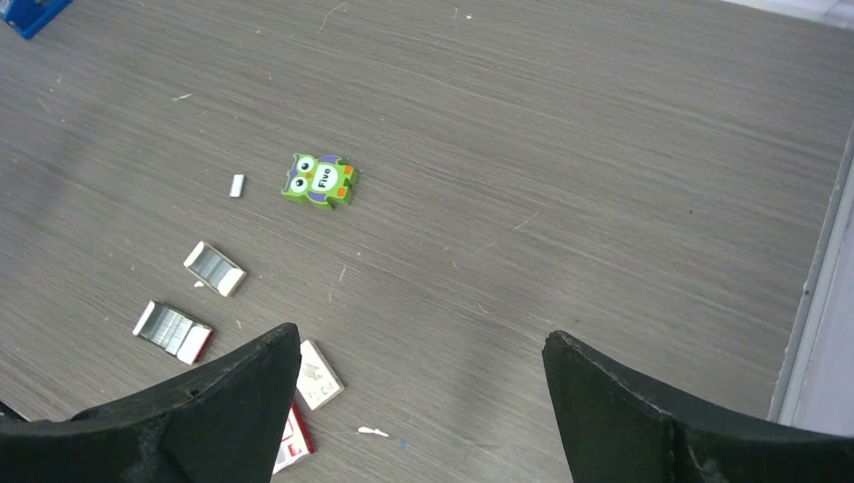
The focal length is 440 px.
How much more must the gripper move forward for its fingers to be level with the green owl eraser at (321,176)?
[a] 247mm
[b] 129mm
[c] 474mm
a
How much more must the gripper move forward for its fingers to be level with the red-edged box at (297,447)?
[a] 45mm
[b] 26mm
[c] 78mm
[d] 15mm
b
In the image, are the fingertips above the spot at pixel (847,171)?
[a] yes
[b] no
b
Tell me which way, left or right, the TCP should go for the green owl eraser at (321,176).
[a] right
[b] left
b
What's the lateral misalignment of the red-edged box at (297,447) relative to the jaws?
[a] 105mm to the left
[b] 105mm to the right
a
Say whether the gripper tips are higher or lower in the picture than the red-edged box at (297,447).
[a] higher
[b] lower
a
